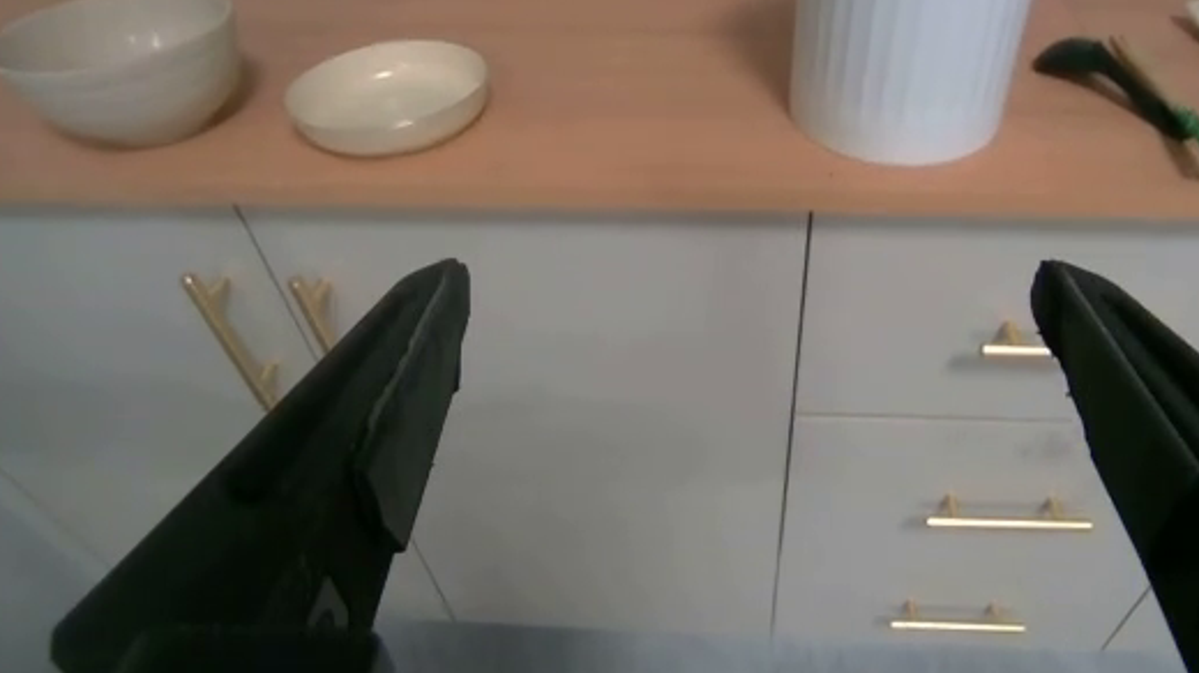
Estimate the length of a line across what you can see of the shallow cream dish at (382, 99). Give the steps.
Real span: about 13.5 cm
Edges: (287, 99), (485, 99)
Span in pixels = 485 - 287 = 198 px
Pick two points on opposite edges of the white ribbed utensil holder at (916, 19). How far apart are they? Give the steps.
Real span: about 12.7 cm
Edges: (799, 9), (1022, 29)
Span in pixels = sqrt((1022 - 799)^2 + (29 - 9)^2) = 224 px
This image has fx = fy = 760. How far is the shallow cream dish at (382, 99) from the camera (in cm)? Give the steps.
Distance from the camera = focal length * real span / span in pixels = 760 * 13.5 / 198 = 51.8 cm
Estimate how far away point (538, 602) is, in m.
0.894
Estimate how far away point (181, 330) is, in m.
0.586
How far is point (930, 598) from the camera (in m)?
0.812
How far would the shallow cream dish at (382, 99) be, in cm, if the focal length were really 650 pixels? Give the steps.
Distance from the camera = focal length * real span / span in pixels = 650 * 13.5 / 198 = 44.3 cm
